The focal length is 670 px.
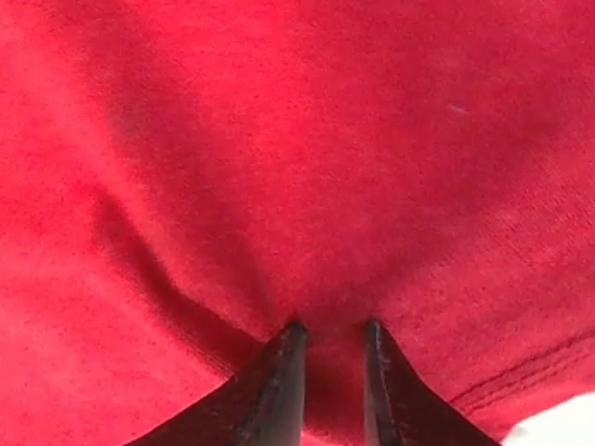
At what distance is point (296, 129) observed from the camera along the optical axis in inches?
4.71

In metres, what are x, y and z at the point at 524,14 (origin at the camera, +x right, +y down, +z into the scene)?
(0.035, -0.032, 0.102)

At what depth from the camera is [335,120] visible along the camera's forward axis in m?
0.117

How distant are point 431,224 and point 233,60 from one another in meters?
0.047

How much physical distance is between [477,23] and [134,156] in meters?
0.064

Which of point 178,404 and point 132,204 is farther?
point 178,404

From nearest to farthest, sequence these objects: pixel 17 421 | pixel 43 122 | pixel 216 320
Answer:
1. pixel 43 122
2. pixel 216 320
3. pixel 17 421

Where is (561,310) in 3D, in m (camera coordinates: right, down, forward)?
(0.055, 0.018, 0.134)

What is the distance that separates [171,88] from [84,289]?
0.050m

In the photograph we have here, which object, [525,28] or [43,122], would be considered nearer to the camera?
[525,28]

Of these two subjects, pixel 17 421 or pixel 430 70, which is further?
pixel 17 421

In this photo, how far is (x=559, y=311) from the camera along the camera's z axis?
13.4 centimetres

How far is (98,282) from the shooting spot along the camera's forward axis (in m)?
0.140

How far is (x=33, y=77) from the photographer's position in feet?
0.395

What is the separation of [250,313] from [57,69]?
61 millimetres

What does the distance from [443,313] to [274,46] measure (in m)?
0.064

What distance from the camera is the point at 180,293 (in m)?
0.143

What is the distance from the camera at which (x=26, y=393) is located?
0.545ft

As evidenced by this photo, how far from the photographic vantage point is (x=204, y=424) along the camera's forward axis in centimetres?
9.0

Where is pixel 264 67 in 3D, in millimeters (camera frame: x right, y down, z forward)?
(-5, -26, 113)

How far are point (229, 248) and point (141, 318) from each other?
26mm

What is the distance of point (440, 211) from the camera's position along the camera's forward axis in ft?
0.409

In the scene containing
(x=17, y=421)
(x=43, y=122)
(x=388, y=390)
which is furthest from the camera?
(x=17, y=421)
